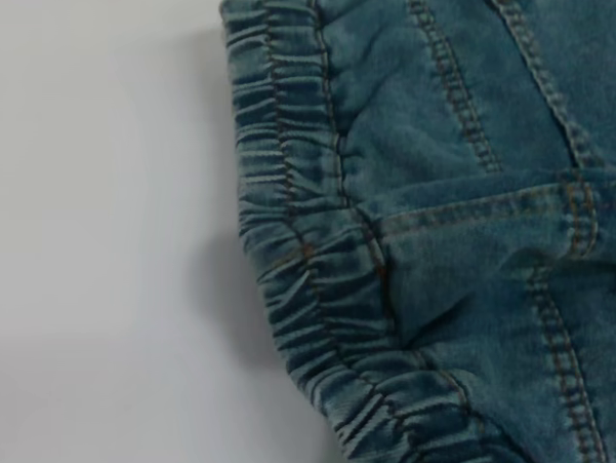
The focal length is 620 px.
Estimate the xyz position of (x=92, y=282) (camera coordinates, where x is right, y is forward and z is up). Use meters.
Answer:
(-0.091, 0.265, -0.022)

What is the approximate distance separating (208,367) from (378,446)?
0.243 ft

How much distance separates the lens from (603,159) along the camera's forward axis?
295 mm

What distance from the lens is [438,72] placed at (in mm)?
310

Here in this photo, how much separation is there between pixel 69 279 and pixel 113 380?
4.8 cm

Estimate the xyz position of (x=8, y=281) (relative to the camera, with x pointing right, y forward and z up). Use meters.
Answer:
(-0.126, 0.262, -0.021)

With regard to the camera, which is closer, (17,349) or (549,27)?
(17,349)

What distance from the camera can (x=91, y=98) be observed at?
0.983ft

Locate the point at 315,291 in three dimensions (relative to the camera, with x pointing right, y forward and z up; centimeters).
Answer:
(0.3, 25.6, -2.5)

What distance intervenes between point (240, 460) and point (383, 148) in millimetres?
149

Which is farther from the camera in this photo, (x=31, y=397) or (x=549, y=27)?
(x=549, y=27)

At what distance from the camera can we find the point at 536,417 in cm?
25.0

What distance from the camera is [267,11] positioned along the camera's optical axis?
0.30m

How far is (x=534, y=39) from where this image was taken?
322 millimetres

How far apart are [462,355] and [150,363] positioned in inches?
4.99

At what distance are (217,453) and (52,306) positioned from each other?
9.2 cm

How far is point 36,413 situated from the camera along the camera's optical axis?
0.796 ft

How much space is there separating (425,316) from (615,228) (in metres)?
0.09

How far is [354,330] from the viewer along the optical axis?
25.5 centimetres

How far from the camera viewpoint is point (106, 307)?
0.856ft
